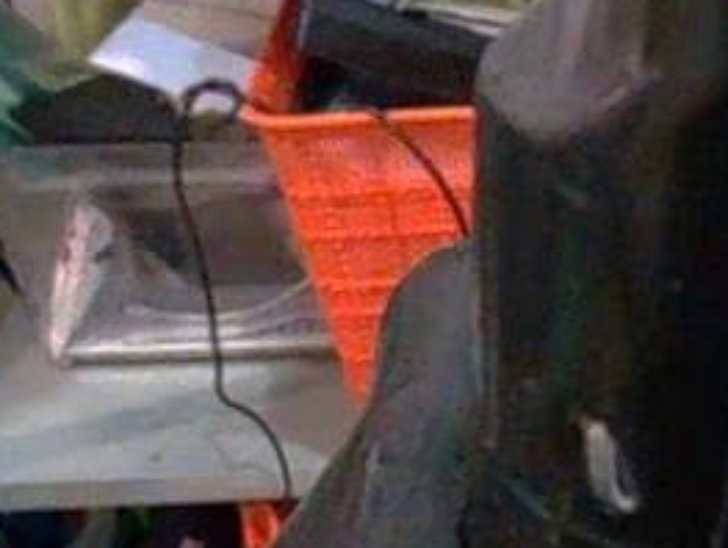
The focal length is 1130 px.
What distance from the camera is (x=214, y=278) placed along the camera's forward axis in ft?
2.22

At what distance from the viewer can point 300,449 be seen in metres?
0.60

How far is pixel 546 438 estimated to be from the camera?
5.6 centimetres

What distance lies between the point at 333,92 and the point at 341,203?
6.1 centimetres

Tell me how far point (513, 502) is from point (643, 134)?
0.02 meters

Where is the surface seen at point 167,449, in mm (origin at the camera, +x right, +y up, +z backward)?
(-103, -95, -625)

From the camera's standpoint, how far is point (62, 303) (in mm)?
680

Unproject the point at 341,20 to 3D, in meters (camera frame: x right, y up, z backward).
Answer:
(-0.008, 0.102, -0.464)

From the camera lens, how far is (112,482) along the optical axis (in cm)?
61.6

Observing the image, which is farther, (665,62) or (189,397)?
(189,397)

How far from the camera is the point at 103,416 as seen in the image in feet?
2.13

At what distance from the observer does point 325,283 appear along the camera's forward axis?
476 mm

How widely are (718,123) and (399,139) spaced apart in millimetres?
371

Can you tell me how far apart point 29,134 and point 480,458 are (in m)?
0.55

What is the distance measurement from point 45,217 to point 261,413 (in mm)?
159

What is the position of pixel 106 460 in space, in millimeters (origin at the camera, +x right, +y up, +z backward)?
(-134, -100, -625)

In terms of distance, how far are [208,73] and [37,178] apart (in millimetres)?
121

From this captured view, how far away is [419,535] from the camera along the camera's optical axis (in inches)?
2.48

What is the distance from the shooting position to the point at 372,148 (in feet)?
1.40
